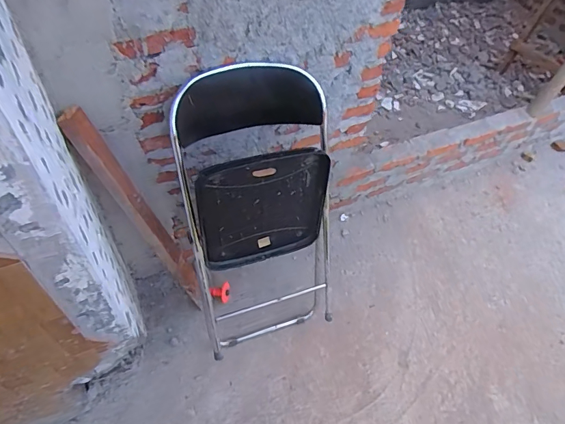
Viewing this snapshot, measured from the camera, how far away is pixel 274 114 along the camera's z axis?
103.7 cm

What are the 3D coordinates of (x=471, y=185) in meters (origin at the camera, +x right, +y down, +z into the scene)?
(0.968, -0.135, 2.010)

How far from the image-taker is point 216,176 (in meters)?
0.969

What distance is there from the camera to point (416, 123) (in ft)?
7.603

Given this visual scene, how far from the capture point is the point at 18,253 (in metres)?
0.608

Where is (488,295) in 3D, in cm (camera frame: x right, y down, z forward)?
(87.1, 35.2, 166.5)

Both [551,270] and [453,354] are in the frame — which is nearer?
[453,354]

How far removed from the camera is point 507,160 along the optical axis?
2.111m

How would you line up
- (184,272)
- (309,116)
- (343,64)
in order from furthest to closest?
1. (184,272)
2. (343,64)
3. (309,116)

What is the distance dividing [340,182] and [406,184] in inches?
17.38

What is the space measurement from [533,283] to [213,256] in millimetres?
1411

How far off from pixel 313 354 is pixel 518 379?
0.760 metres

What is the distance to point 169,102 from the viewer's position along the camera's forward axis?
3.218ft

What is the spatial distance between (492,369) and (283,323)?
2.607 ft

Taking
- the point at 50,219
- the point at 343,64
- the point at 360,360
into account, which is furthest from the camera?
the point at 360,360

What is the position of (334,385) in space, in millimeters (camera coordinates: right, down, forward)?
(183, 611, 1385)

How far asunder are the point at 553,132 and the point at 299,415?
77.95 inches

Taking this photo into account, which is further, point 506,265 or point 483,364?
point 506,265

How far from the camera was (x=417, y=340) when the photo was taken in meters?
1.520

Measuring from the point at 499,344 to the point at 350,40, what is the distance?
1261 mm

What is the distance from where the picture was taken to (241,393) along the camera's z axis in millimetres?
1330

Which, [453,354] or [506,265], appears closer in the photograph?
[453,354]

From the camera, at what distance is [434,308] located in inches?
63.36
